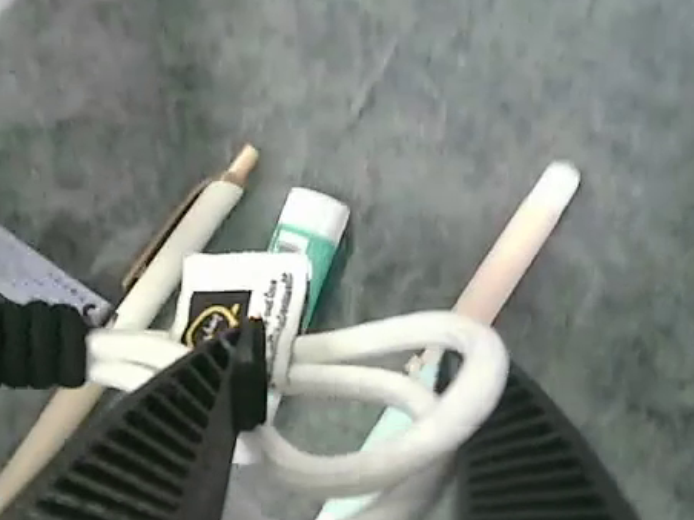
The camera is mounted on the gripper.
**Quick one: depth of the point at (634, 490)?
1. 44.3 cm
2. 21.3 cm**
2.

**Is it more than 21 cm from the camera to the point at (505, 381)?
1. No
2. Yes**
1.

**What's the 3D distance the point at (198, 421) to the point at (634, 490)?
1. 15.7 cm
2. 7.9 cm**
1.

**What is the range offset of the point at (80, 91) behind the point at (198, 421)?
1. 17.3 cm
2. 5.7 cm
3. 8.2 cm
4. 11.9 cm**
4.

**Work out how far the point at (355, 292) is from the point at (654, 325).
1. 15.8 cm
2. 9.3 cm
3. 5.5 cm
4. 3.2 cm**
2.

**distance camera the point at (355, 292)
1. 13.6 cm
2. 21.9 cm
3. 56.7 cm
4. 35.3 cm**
2.

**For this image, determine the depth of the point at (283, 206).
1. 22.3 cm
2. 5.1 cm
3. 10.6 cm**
1.

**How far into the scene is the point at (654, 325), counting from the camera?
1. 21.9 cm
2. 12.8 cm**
1.

